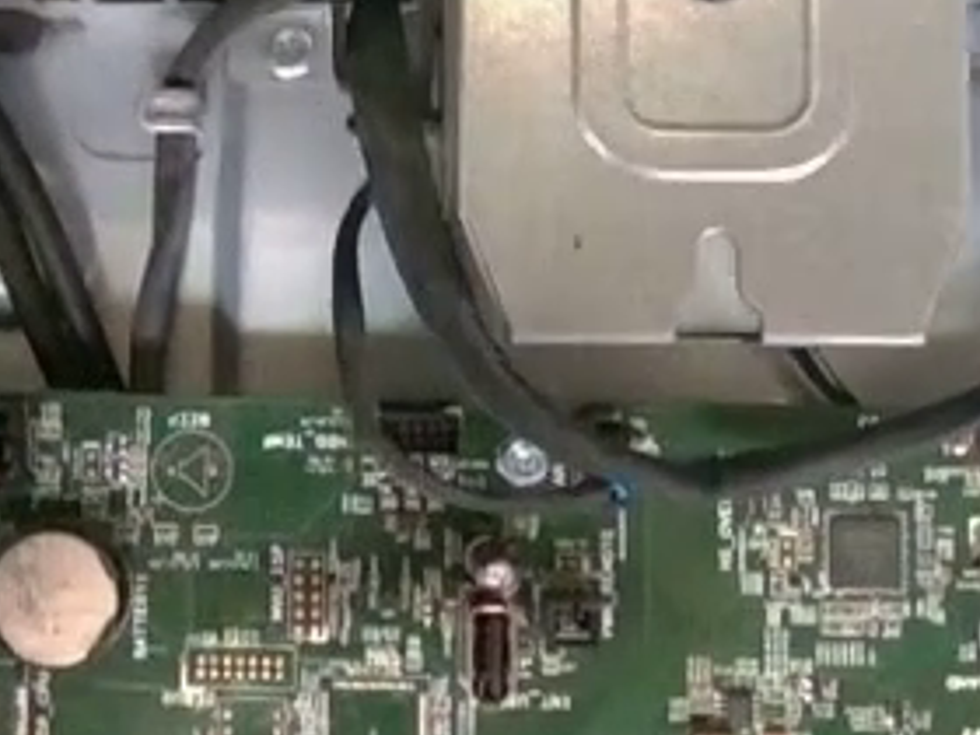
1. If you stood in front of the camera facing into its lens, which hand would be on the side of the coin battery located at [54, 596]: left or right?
Right.
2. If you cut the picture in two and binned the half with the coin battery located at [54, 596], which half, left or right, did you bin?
Left.
